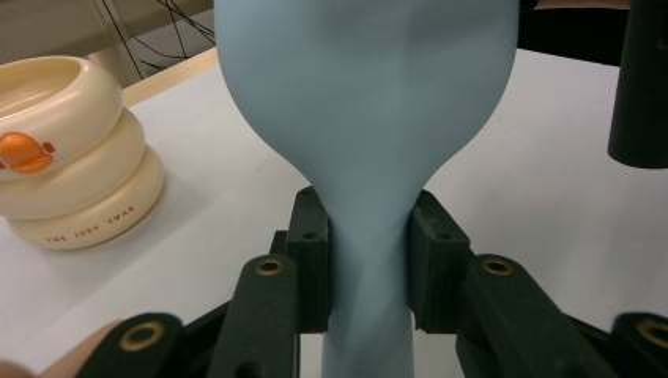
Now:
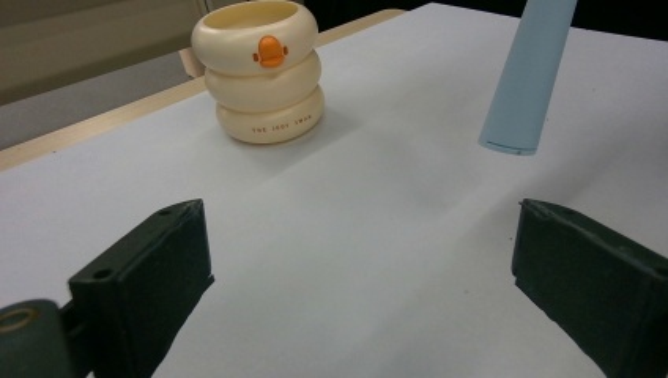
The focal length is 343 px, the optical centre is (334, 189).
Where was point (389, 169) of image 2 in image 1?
[231, 274]
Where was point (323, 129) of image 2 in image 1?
[163, 213]
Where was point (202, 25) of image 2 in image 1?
out of view
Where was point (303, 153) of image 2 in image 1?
[127, 257]
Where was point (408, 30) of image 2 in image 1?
hidden
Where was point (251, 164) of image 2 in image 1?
[54, 283]
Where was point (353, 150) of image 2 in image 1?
[193, 245]
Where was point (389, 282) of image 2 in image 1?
out of view
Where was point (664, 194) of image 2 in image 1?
[546, 284]
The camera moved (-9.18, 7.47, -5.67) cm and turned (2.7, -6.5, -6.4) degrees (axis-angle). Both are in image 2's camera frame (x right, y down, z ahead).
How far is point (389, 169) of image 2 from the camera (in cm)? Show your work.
In image 1: (231, 274)
Lens distortion: small
With the camera's turn undone = (231, 274) rotated by (-2.7, 6.5, 6.4) degrees = (262, 279)
Parallax in x = 262 - 389 = -127 px
Pixels from centre = 262 - 334 = -72 px
Depth = (focal length · move right - pixels from centre · move ahead) / parallax = (343 · (-9.18) - (-72) · (-5.67)) / (-127) = (-3148.74 - 408.24) / (-127) = -3556.98 / (-127) = 28.0 cm
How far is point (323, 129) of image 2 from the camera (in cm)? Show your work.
In image 1: (163, 213)
Lens distortion: small
With the camera's turn undone = (163, 213) rotated by (-2.7, 6.5, 6.4) degrees = (206, 211)
Parallax in x = 206 - 323 = -117 px
Pixels from centre = 206 - 334 = -128 px
Depth = (focal length · move right - pixels from centre · move ahead) / parallax = (343 · (-9.18) - (-128) · (-5.67)) / (-117) = (-3148.74 - 725.76) / (-117) = -3874.5 / (-117) = 33.1 cm
